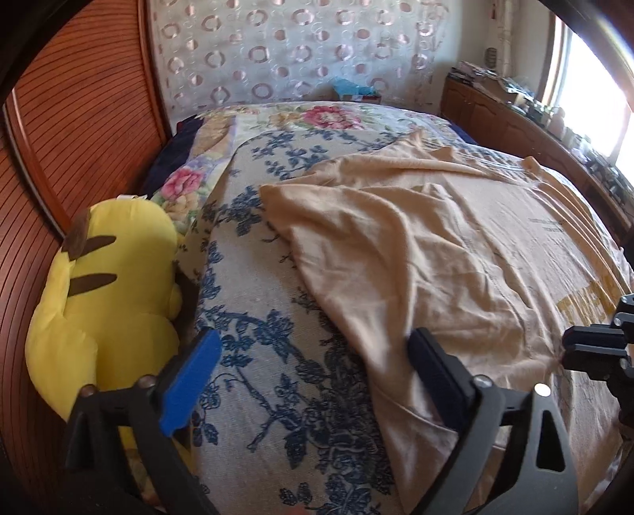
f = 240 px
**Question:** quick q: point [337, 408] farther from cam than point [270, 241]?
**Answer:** no

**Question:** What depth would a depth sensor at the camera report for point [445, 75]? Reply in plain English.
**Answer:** That's 138.5 centimetres.

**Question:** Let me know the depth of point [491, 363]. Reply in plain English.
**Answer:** Somewhere near 9.9 centimetres.

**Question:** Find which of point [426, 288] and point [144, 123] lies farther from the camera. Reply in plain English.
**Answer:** Point [144, 123] is deeper.

